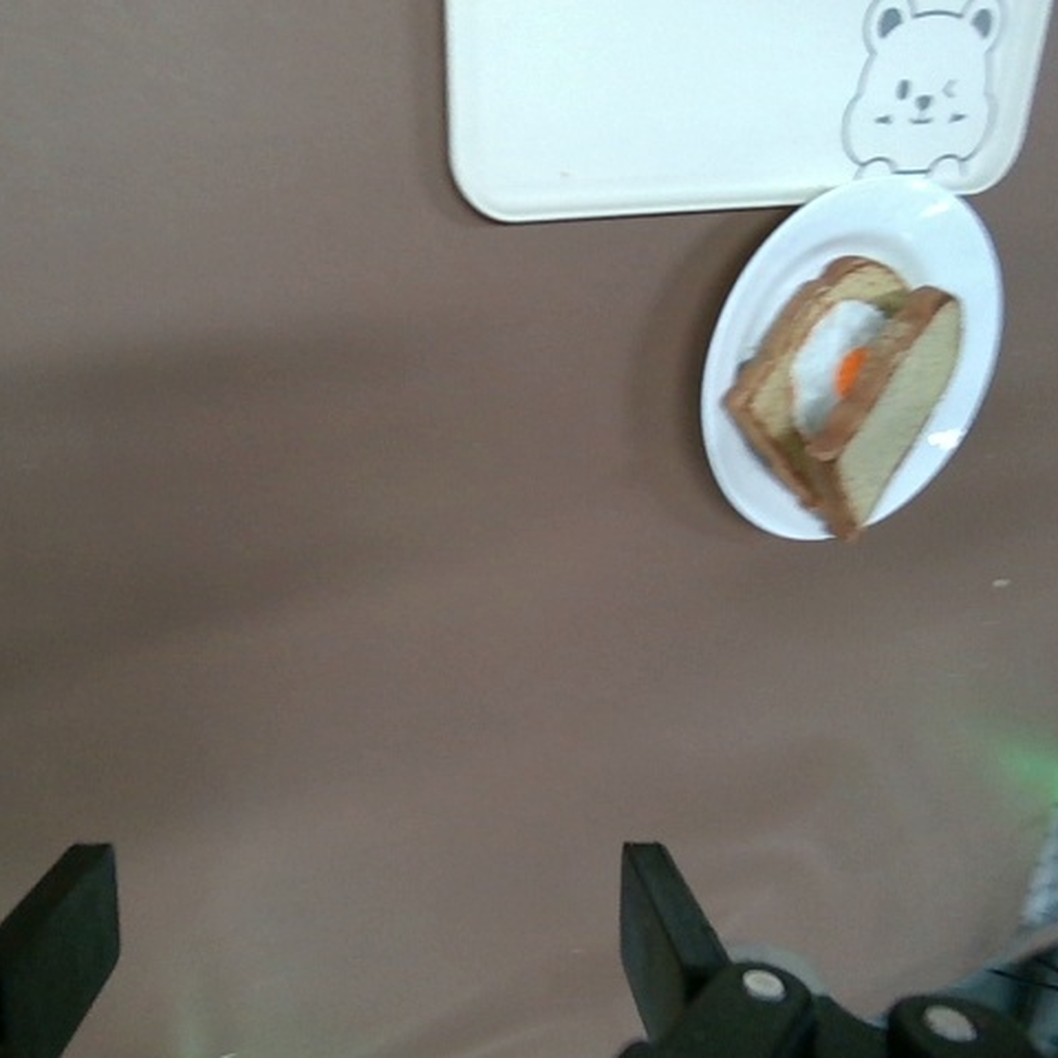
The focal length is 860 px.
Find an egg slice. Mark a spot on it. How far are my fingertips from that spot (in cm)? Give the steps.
Where the fingertips would meet: pixel (372, 861), depth ≈ 16.4 cm
Egg slice: pixel (827, 362), depth ≈ 50.6 cm
Forward = object depth - fingertip depth = 50.6 - 16.4 = 34.2 cm
Right of the fingertips ≈ 25.0 cm
Down from the fingertips ≈ -16.7 cm
Total distance = √(forward² + right² + down²) = √(34.2² + 25.0² + (-16.7)²) = 45.5 cm
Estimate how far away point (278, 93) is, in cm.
39.1
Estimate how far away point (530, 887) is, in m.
0.626
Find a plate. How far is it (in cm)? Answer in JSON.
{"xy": [900, 221], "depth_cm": 50.3}
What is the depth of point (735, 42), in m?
0.452
